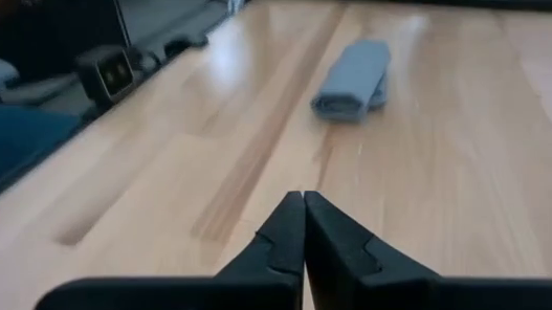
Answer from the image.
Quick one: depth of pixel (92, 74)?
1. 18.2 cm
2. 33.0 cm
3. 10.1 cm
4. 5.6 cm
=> 2
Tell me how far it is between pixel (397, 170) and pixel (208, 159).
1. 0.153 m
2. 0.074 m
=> 1
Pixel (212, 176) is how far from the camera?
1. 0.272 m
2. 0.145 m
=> 1
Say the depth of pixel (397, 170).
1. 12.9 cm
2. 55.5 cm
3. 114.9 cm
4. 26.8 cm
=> 4
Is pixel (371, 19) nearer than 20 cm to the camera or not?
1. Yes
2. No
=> 2
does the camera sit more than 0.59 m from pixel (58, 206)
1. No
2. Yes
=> 1
